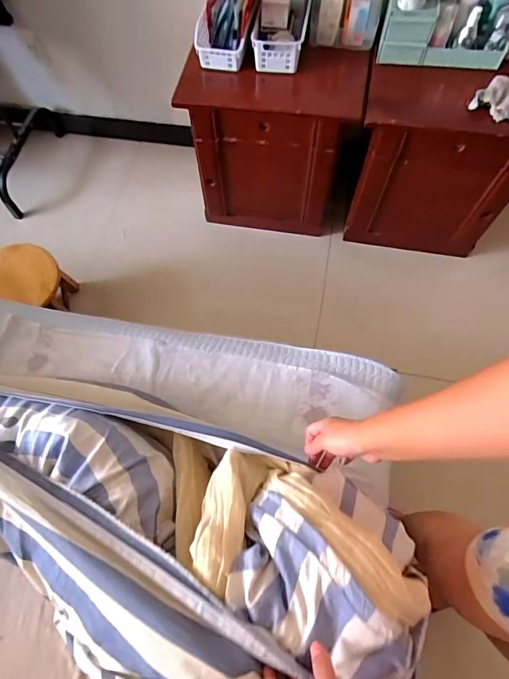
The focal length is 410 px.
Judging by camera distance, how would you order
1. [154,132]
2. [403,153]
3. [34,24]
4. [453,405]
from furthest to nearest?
[154,132] > [34,24] > [403,153] > [453,405]

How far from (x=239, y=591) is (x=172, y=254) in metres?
1.171

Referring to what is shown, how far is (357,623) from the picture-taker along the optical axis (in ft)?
1.450

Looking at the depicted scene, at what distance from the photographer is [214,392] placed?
80.5 centimetres

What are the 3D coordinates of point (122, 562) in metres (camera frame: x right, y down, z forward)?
(-0.162, 0.272, 0.495)

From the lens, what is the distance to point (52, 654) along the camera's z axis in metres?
0.630

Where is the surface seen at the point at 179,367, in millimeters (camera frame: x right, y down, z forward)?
(-154, 58, 831)

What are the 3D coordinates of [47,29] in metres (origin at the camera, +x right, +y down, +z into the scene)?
(-0.666, -0.997, 1.280)

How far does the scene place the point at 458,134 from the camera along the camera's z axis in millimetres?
966

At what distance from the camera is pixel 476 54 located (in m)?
0.958

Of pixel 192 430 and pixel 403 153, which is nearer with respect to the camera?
pixel 192 430

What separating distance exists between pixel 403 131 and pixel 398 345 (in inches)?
28.30

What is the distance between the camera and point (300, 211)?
1.297 m

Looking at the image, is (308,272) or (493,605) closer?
(493,605)

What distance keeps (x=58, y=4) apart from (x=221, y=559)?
5.143 feet

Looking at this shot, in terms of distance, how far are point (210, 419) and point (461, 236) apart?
942 mm

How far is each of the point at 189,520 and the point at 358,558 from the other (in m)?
0.249

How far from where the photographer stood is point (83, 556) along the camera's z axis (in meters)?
0.497

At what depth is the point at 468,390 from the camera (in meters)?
0.416

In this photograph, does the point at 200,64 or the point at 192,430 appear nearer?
the point at 192,430

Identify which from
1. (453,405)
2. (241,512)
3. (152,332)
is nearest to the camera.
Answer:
(453,405)

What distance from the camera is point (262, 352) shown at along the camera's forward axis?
849mm

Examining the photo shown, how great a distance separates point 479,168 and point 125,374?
3.172 feet
